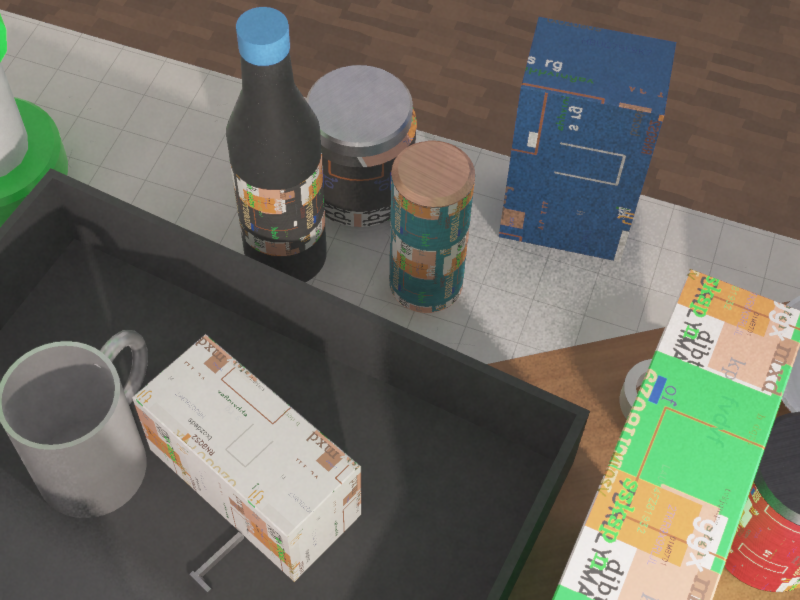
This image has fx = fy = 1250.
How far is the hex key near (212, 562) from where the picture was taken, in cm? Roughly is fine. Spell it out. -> Seventy-eight centimetres.
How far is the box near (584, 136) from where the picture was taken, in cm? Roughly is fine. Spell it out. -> Eighty-one centimetres.
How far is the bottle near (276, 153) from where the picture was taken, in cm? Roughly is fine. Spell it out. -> Seventy-seven centimetres.
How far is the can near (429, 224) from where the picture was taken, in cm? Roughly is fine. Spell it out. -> Seventy-nine centimetres.
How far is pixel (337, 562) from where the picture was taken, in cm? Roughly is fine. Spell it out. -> Seventy-eight centimetres.
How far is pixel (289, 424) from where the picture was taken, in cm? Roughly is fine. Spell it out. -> Seventy-five centimetres.
